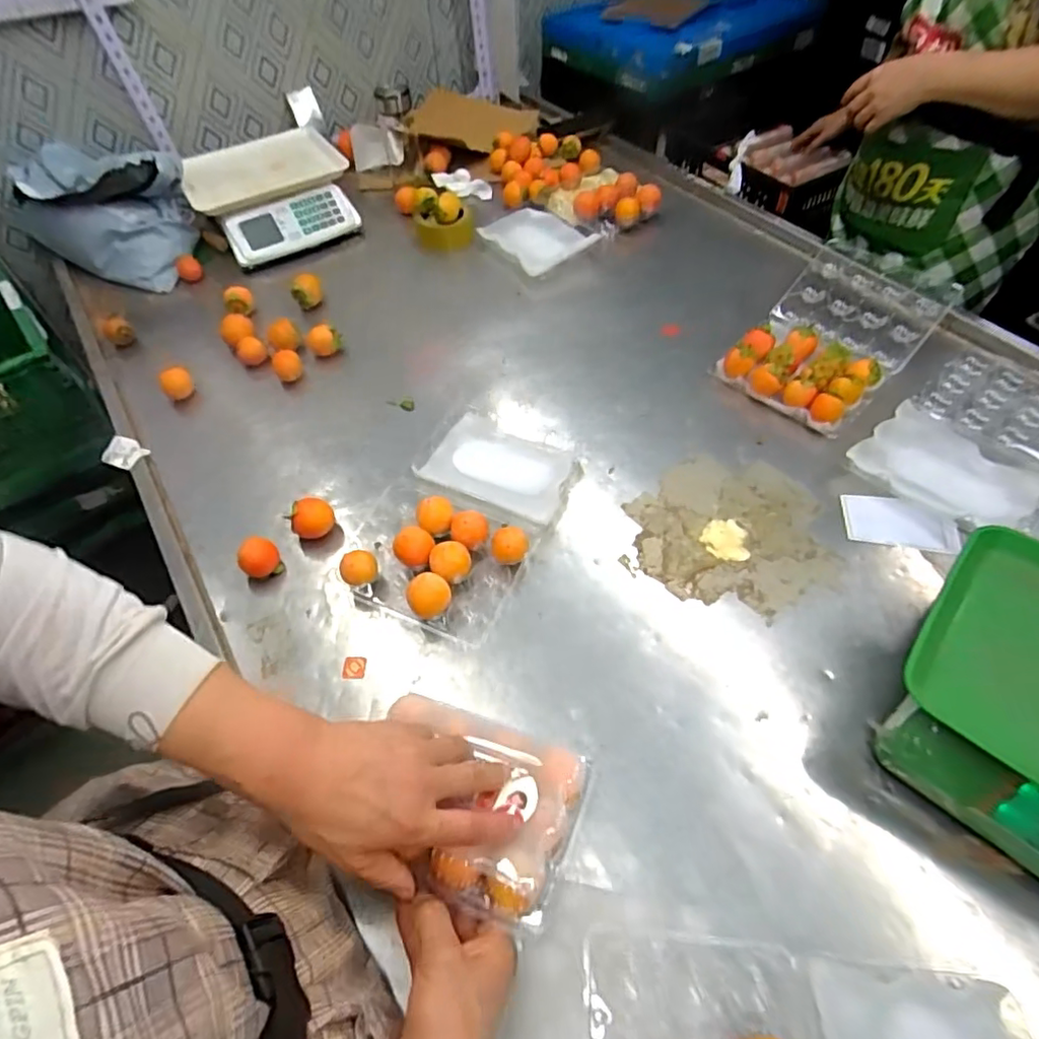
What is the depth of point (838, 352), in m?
0.794
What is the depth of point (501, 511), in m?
0.673
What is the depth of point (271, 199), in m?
1.037
